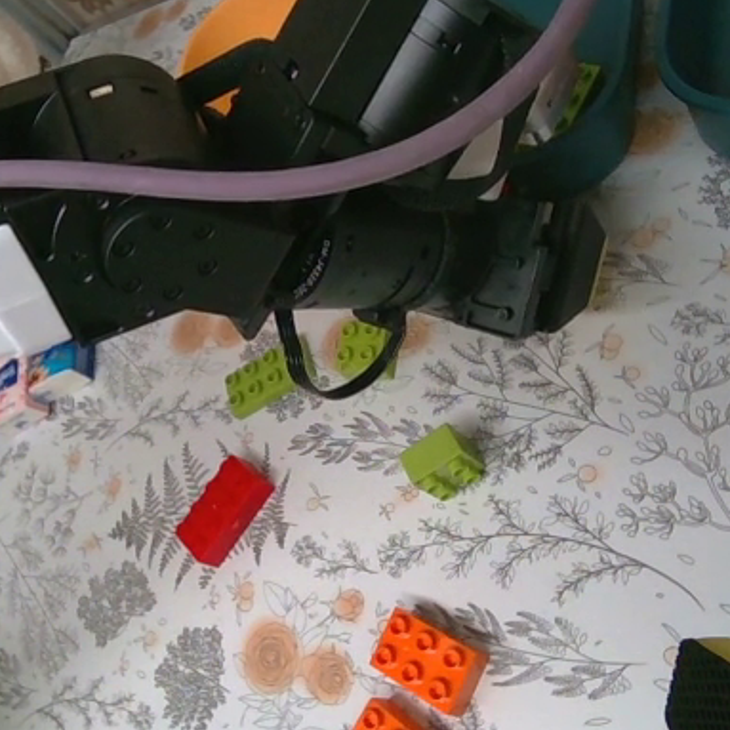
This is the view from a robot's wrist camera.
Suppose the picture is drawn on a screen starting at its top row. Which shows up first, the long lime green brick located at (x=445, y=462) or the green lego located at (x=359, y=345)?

the green lego

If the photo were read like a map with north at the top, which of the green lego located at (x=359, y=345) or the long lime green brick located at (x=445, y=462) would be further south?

the long lime green brick

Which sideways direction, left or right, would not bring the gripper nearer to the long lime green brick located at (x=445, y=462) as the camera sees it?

left

